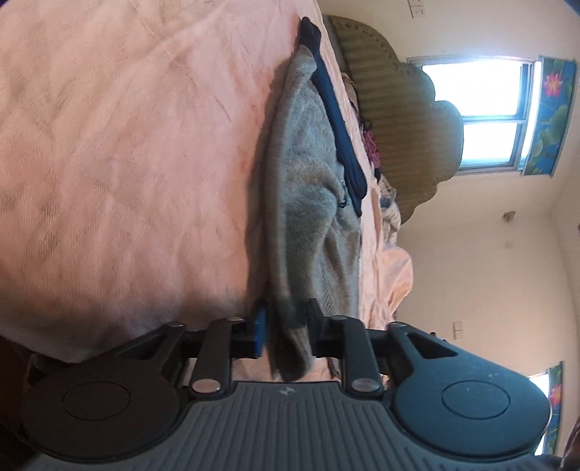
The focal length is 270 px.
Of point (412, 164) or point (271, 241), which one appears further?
point (412, 164)

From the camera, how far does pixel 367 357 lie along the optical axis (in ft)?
0.238

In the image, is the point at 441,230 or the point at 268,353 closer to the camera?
the point at 268,353

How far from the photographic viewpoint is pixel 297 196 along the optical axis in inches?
7.56

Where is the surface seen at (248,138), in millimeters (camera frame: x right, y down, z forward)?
(-23, -64, 159)

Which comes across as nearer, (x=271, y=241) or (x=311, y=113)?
(x=271, y=241)

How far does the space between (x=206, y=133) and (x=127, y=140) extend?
4.9cm

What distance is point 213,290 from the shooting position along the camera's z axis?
11.9cm

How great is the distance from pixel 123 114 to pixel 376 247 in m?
0.870

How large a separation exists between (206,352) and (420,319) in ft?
8.217

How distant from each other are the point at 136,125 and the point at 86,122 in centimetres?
2.2

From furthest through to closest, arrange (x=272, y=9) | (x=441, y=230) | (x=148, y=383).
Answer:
(x=441, y=230) > (x=272, y=9) > (x=148, y=383)

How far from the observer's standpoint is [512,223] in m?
2.118

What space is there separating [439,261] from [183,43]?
106.10 inches

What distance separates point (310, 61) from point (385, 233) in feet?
5.086

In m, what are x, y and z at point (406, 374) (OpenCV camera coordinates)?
(0.034, 0.038, 0.065)

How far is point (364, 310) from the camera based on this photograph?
53.2 cm

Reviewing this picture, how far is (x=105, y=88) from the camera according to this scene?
0.065 m

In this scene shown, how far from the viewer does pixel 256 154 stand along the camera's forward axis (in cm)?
16.8

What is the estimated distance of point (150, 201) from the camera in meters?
0.088

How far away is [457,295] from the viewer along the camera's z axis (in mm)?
2099

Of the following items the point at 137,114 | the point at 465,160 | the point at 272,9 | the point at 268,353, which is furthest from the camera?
the point at 465,160

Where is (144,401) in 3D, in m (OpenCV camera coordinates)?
(-0.033, 0.038, 0.049)
